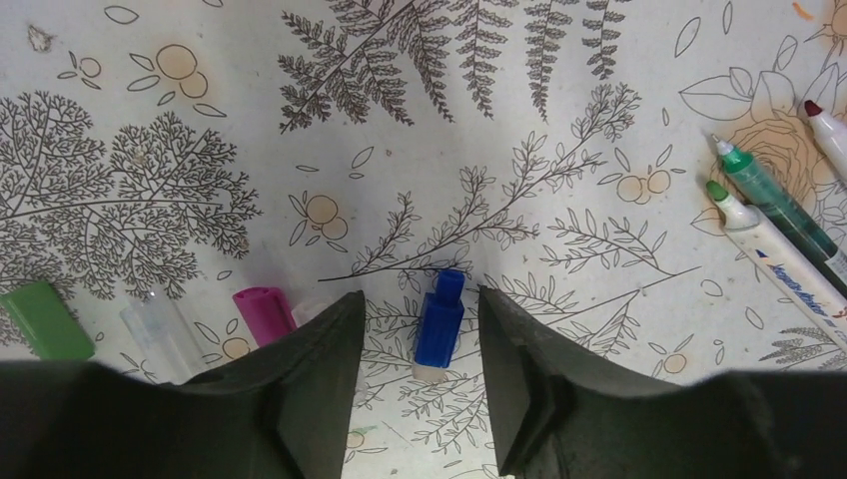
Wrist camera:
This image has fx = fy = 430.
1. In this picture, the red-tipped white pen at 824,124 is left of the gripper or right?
right
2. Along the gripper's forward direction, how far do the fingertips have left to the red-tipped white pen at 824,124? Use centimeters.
4
